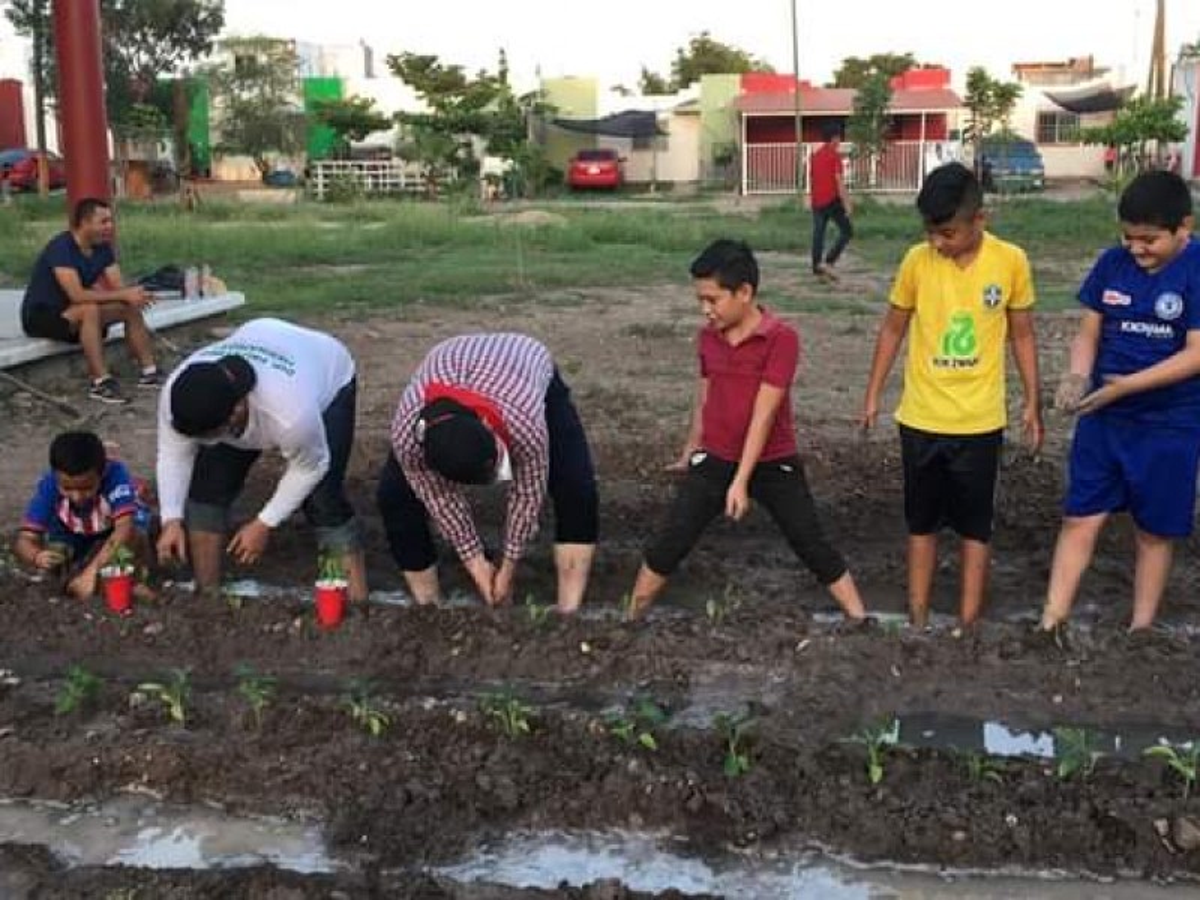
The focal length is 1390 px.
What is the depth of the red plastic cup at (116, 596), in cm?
488.3
